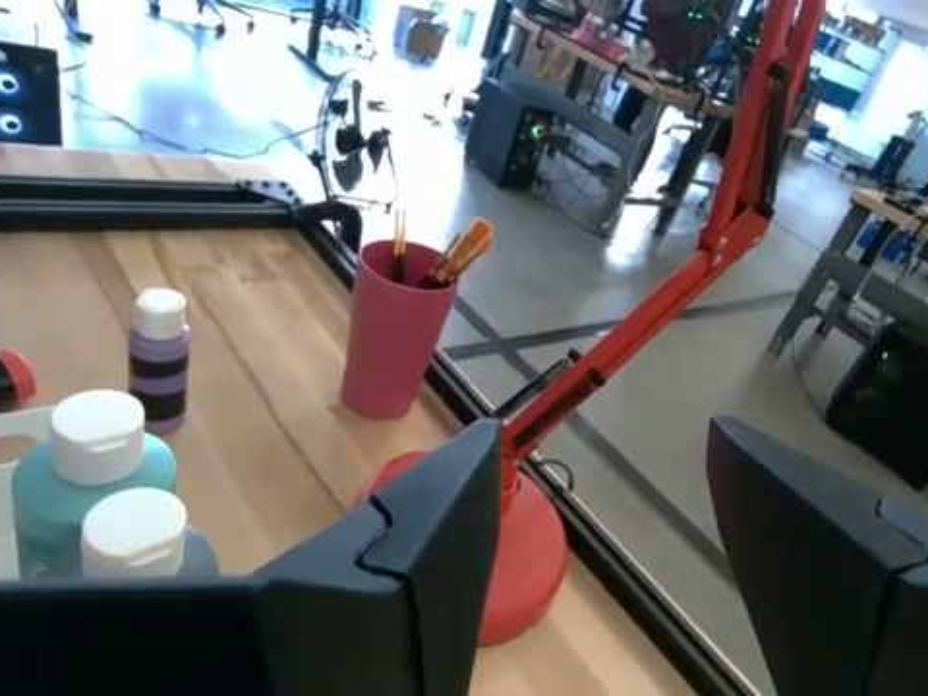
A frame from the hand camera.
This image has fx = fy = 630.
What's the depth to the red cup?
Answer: 17.8 in.
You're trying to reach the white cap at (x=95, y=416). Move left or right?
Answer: Left.
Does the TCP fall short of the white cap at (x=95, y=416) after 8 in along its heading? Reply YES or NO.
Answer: NO.
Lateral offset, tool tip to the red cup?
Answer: 4.9 in left.
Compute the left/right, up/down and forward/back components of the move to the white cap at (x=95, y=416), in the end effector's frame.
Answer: 6.7 in left, 1.7 in down, 3.8 in forward.
